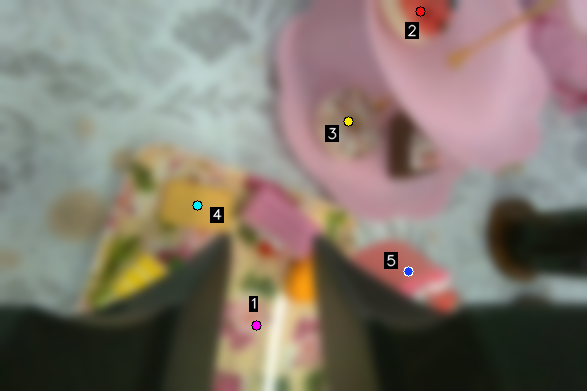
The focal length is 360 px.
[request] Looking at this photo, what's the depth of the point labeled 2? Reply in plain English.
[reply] The point labeled 2 has a depth from the camera of 24.7 centimeters.
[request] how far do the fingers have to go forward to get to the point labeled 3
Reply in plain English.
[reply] Along where the gripper points, the separation between its tips and the point labeled 3 is 19.5 centimeters.
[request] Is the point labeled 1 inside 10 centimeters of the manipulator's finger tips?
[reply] nope
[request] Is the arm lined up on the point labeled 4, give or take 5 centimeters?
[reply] nope
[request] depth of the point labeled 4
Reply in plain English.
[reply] The camera sees the point labeled 4 at a depth of 28.7 centimeters.
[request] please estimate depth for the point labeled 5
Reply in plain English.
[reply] Seen from the camera, the point labeled 5 lies at a depth of 17.6 centimeters.
